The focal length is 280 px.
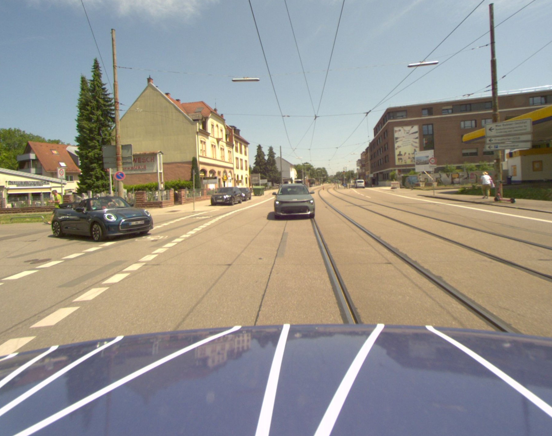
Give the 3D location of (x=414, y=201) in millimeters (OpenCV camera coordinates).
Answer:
(9703, -1187, 18971)

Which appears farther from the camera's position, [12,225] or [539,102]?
[539,102]

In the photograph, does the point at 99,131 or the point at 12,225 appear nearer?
the point at 12,225

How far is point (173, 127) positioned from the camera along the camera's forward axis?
36.8 meters

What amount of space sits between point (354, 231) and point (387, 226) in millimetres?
1411

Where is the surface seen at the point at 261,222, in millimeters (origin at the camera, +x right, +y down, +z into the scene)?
(-606, 164, 12424)

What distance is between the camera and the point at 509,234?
7.36 m

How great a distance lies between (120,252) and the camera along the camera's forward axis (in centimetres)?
797

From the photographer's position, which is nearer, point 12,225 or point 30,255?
point 30,255

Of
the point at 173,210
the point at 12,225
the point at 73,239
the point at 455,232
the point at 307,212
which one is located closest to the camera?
the point at 455,232

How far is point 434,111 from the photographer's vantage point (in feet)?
181

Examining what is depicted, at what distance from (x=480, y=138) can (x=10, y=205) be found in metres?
44.0

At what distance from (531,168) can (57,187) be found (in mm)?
49299

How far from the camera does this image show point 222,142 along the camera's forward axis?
45.8 m

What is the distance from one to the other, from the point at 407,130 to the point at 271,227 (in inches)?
2284

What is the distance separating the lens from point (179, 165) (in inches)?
1469

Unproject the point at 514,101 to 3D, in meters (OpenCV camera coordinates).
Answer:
(47.42, -22.91, 50.71)

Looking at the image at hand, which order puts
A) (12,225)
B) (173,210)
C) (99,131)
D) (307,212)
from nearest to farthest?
(307,212), (12,225), (173,210), (99,131)

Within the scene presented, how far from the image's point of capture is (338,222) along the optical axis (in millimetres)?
11148

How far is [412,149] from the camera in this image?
2269 inches

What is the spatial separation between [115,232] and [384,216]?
10.1 meters

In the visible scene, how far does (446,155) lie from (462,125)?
6846mm

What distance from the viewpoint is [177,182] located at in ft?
119
